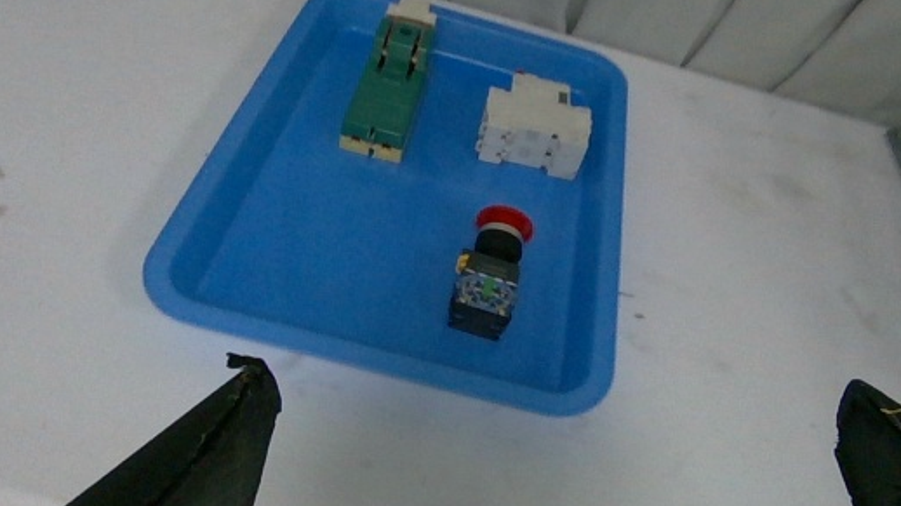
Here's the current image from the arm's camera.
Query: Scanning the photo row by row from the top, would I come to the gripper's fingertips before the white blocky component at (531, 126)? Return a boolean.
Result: False.
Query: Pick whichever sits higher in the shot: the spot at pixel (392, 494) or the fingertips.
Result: In the shot, the fingertips appear higher than the spot at pixel (392, 494).
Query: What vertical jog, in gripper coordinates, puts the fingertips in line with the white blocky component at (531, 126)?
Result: It's 108 mm down.
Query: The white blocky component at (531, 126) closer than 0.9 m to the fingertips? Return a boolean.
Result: True
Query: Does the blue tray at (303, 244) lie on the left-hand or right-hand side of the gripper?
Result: Left.
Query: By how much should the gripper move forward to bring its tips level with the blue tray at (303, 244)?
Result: 286 mm more.
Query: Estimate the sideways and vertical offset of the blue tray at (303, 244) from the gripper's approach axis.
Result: The gripper should go 118 mm left and 152 mm down.
